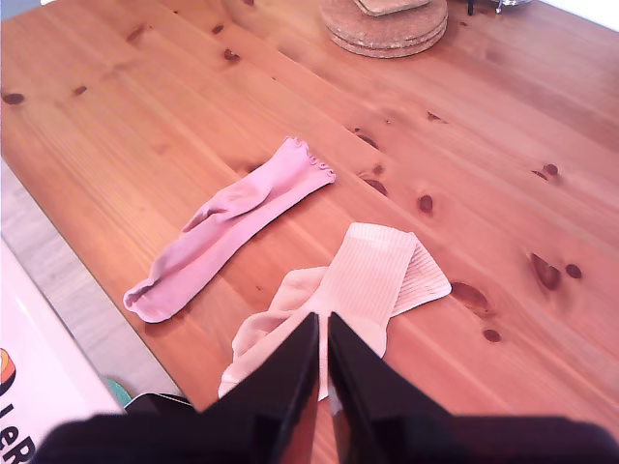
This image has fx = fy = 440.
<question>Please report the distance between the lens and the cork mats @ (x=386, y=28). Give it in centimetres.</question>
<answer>59.4</answer>
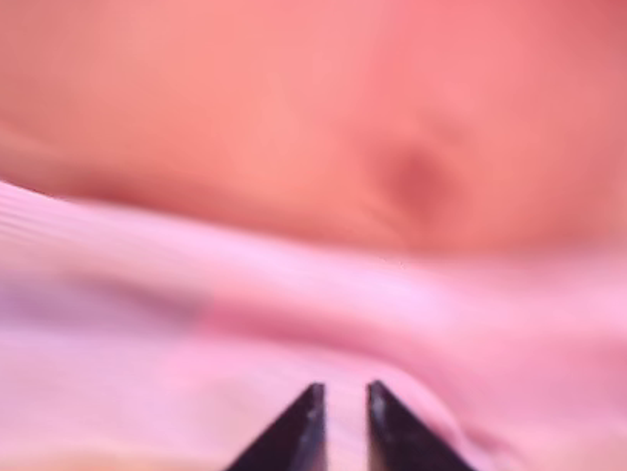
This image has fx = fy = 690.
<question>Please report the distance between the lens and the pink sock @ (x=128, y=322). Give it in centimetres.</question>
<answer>18.2</answer>
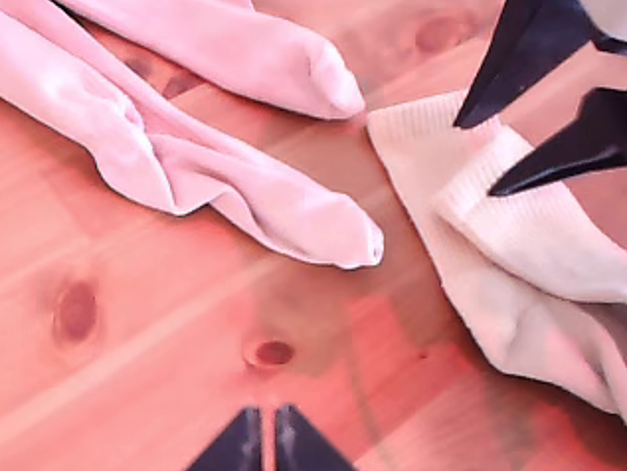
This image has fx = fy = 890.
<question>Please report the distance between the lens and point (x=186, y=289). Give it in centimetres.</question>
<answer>38.0</answer>
